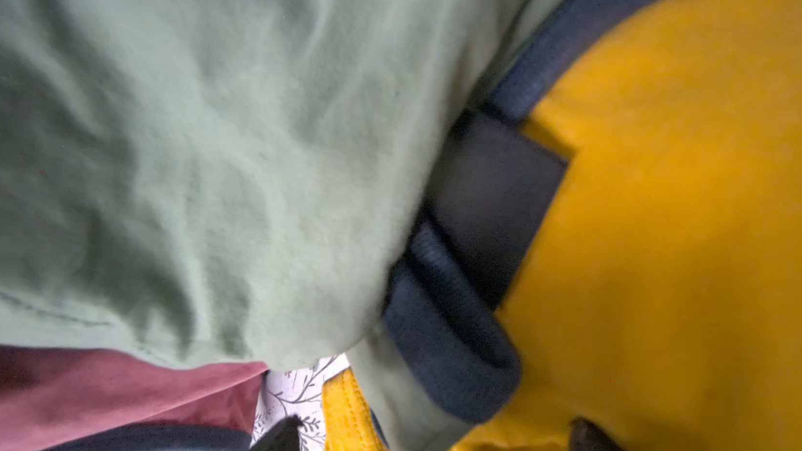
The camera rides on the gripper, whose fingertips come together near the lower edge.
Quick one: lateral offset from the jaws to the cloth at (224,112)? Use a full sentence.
Seen from the wrist camera, the cloth at (224,112) is offset from the fingertips by 2.2 in to the left.
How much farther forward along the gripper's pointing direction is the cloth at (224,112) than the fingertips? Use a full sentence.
In the gripper's forward direction, the gap from the tips to the cloth at (224,112) measures 1.4 in.
